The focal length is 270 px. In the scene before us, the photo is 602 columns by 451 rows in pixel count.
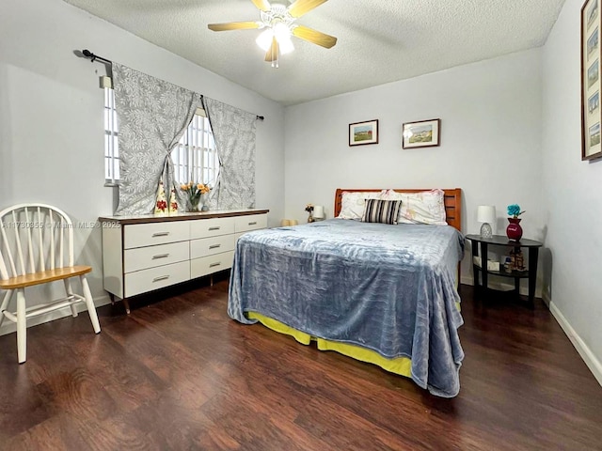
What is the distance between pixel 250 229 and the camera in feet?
12.1

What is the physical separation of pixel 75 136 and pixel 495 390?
353cm

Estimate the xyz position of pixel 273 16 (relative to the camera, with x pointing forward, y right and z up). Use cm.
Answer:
(204, -21, 158)

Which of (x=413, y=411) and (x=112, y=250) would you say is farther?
(x=112, y=250)

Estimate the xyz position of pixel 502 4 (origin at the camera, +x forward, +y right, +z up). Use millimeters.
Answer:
(2188, 1627, 1786)

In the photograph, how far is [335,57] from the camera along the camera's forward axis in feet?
9.96

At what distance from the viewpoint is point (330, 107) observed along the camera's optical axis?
425 centimetres

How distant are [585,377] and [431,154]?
8.60 feet

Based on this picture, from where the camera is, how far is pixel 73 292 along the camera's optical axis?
2.41 meters

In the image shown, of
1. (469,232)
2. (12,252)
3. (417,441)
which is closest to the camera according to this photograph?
(417,441)

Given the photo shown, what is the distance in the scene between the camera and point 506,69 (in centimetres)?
297

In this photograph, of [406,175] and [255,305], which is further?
[406,175]

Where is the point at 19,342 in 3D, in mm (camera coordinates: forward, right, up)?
(1697, -1762, -733)

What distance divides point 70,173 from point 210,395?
7.28ft

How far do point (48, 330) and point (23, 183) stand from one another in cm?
115

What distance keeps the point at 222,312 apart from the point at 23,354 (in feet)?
4.20

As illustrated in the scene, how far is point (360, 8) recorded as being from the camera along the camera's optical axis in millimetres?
2252

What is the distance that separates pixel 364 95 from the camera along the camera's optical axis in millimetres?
3922

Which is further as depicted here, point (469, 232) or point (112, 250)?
point (469, 232)

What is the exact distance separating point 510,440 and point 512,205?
2.50 m

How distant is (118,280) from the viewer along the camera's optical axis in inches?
93.6

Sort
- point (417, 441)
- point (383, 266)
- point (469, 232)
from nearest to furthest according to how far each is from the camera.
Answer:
1. point (417, 441)
2. point (383, 266)
3. point (469, 232)

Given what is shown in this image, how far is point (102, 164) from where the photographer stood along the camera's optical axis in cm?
253
